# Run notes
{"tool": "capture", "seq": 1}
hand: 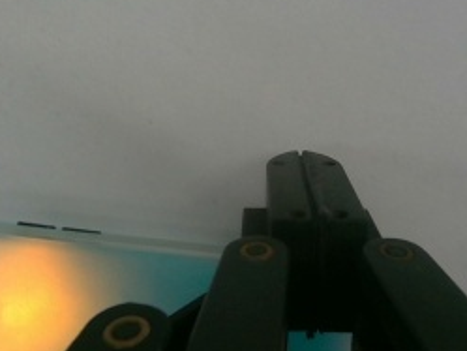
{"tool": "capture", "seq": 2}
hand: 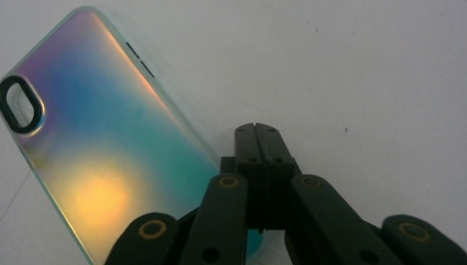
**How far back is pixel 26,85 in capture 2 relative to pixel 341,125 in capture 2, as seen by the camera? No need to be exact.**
23 mm

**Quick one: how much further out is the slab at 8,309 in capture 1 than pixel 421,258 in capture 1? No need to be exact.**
53 mm

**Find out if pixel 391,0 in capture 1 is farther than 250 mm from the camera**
no

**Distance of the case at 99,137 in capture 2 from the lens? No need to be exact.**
104 mm

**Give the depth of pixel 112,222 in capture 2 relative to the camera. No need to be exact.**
99 mm

